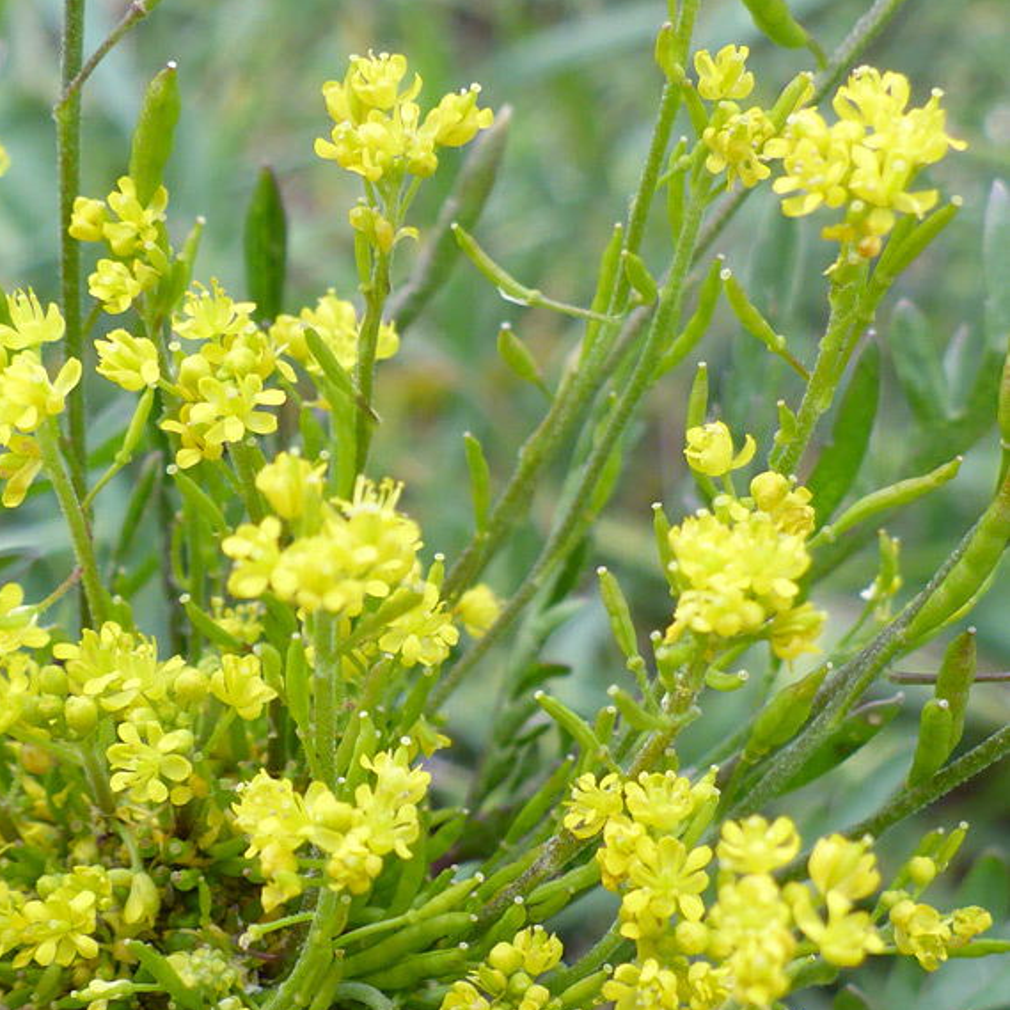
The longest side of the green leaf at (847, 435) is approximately 16 millimetres.
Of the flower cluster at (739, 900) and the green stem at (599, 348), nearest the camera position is the flower cluster.
